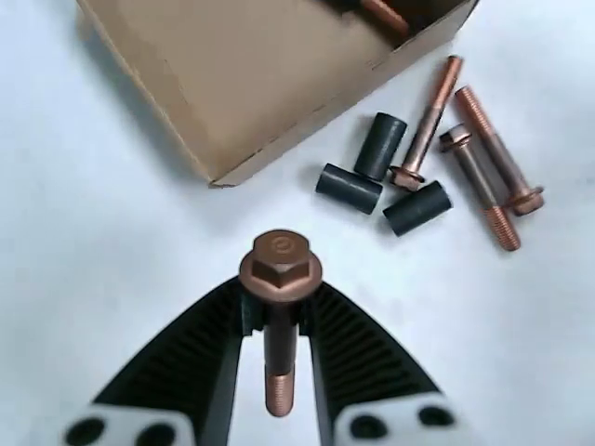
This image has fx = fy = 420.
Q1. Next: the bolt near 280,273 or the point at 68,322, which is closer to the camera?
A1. the bolt near 280,273

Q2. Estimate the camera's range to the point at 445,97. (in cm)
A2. 22.9 cm

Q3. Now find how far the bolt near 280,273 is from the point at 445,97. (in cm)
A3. 16.5 cm

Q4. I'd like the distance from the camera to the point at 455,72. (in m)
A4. 0.226 m

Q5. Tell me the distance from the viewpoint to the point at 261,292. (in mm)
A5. 117 mm

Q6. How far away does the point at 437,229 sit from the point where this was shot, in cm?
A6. 24.3 cm

